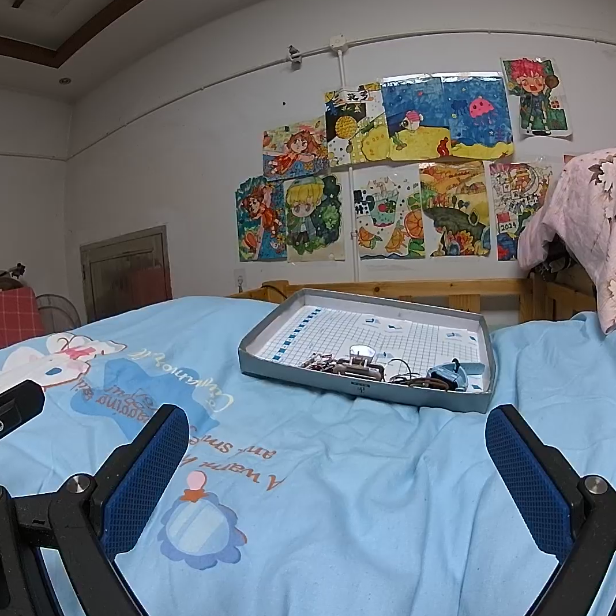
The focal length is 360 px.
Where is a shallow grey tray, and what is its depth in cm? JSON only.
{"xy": [361, 304], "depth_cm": 65.7}
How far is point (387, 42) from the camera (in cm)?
117.6
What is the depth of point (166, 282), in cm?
172.6
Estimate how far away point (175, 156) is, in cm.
158.9
